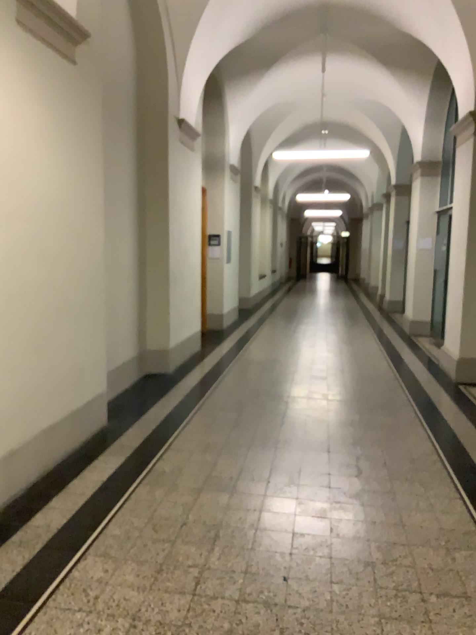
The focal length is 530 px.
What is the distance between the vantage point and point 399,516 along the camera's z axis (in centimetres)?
309

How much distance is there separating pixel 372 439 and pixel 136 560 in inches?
90.9

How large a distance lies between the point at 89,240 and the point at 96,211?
28 cm

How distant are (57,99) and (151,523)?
108 inches

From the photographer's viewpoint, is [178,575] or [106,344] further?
[106,344]

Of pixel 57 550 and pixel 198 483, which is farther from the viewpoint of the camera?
pixel 198 483

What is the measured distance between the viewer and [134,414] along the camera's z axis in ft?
15.1

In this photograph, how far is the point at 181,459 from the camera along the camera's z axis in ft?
12.5

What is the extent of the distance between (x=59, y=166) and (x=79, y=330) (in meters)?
1.20

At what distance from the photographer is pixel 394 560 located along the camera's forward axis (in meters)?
2.65

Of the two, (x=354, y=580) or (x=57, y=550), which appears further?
(x=57, y=550)

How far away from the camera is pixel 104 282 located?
4477 mm

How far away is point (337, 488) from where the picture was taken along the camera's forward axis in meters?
3.39

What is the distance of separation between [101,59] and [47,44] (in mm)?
969

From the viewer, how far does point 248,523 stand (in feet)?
9.71

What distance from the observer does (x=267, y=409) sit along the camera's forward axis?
4.96 metres

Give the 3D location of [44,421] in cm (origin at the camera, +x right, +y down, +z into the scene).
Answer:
(-126, 73, 351)

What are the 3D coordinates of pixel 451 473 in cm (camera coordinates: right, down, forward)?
(149, 113, 371)

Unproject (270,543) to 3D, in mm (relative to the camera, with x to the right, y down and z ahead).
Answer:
(172, 1206, 2771)

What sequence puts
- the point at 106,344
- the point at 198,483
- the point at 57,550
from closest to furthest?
1. the point at 57,550
2. the point at 198,483
3. the point at 106,344

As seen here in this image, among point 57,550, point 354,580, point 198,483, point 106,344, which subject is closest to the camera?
point 354,580

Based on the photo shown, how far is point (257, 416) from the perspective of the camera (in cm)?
476

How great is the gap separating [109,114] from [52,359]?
7.28 feet
